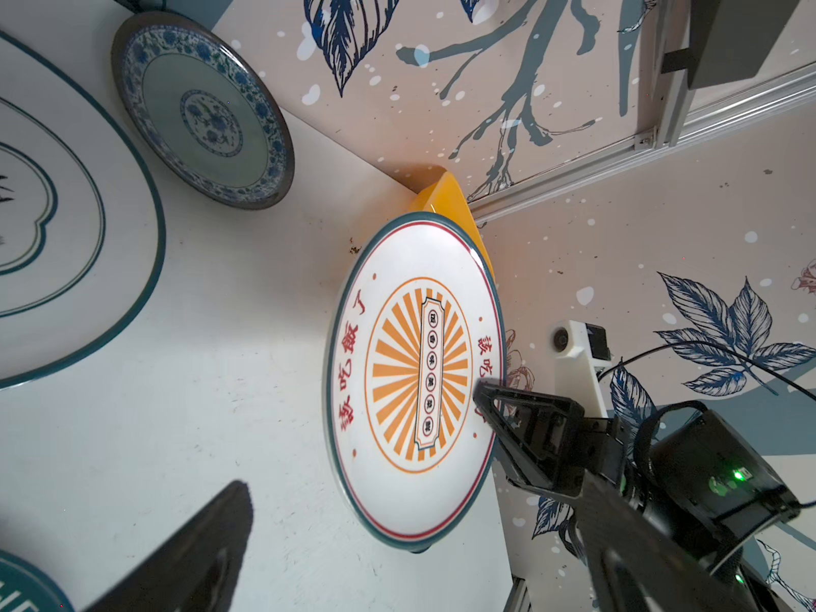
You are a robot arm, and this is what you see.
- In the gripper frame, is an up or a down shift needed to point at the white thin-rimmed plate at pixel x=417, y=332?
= down
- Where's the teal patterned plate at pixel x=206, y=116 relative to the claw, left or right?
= left
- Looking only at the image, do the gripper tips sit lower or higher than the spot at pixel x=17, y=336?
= Lower
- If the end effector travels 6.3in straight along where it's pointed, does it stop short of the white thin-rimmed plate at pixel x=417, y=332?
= No
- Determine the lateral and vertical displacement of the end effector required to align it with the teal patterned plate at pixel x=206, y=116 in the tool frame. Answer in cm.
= left by 17.4 / up by 8.6
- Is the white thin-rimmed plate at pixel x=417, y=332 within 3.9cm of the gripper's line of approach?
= Yes
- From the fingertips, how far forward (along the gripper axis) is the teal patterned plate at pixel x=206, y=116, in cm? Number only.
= 27.0
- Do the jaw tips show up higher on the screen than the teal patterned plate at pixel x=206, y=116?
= No
